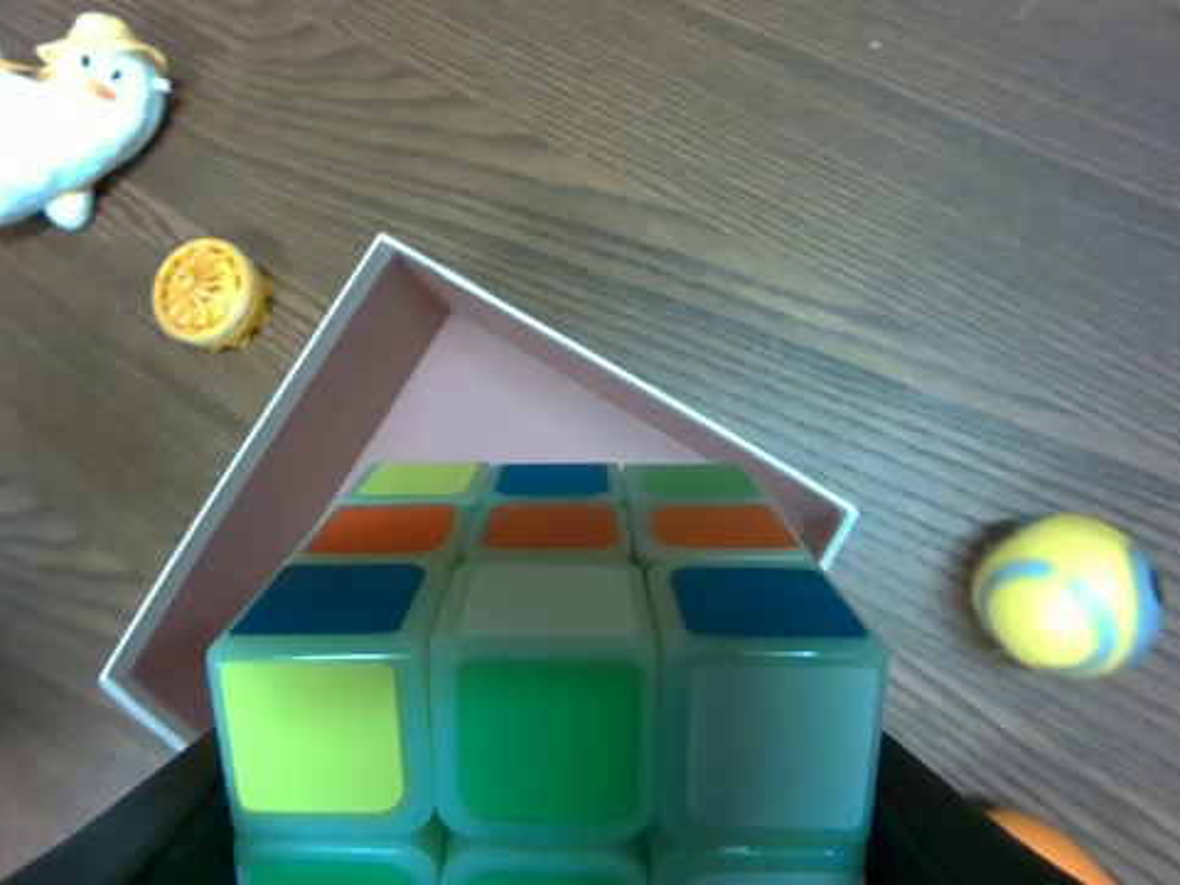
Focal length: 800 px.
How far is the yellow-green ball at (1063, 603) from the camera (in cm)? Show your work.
Actual size ≈ 5.5 cm
Endpoints: (1012, 655), (1128, 539)
Apparent size = √((1128 - 1012)² + (655 - 539)²) = 164 px
Depth = focal length × actual size / apparent size = 800 × 5.5 / 164 = 26.8 cm
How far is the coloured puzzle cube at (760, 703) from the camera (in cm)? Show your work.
Actual size ≈ 1.7 cm
Endpoints: (660, 703), (878, 703)
Apparent size = 878 - 660 = 218 px
Depth = focal length × actual size / apparent size = 800 × 1.7 / 218 = 6.2 cm
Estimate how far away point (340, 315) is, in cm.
28.7
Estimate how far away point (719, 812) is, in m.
0.065
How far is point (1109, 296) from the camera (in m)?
0.328
